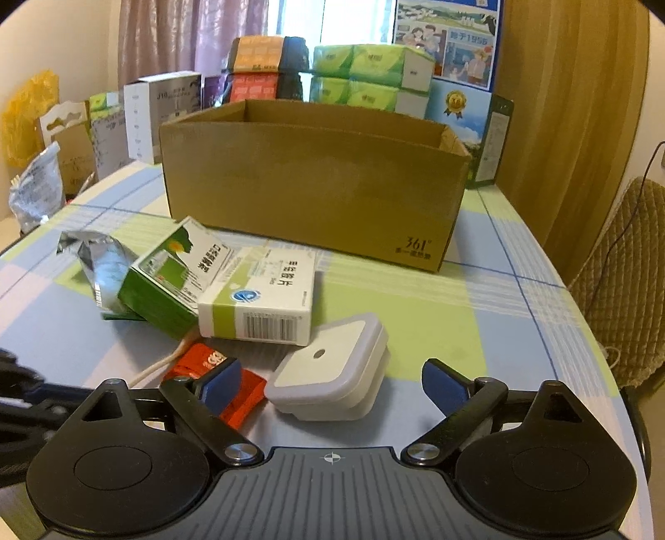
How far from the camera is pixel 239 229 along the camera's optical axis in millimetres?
342

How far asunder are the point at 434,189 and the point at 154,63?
1.88 meters

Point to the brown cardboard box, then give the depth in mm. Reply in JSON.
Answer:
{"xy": [312, 183], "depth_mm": 284}

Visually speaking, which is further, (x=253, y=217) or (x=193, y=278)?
(x=253, y=217)

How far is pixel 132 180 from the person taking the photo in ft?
1.52

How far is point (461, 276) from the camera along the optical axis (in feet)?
1.04

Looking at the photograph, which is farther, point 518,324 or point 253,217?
point 253,217

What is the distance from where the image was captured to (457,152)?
27.9cm

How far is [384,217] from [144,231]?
0.947 feet

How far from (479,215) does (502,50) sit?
44.9 centimetres

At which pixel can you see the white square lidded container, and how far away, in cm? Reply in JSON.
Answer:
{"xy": [333, 370], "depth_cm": 14.9}

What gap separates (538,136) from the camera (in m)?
0.58

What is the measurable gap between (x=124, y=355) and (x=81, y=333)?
2.27 inches

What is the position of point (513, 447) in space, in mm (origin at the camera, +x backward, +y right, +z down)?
(-52, 39, 35)

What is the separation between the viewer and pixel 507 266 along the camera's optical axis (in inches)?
13.52

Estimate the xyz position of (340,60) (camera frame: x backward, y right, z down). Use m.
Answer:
(-0.506, 0.016, -0.453)

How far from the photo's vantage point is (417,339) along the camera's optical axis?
0.790ft

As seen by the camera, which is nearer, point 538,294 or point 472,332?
point 472,332

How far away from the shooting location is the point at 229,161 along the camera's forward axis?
288 mm
